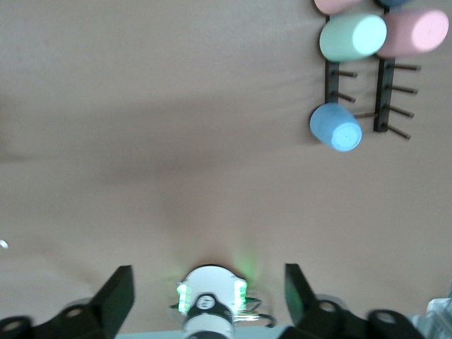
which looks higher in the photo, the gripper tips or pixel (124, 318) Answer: In the photo, the gripper tips appear higher than pixel (124, 318).
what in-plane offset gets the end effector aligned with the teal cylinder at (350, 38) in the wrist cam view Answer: The gripper is lined up with the teal cylinder at (350, 38) once it moves 204 millimetres right and 233 millimetres up.
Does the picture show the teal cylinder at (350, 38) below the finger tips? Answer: No.
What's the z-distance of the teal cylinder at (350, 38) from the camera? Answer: The distance from the camera to the teal cylinder at (350, 38) is 419 millimetres.
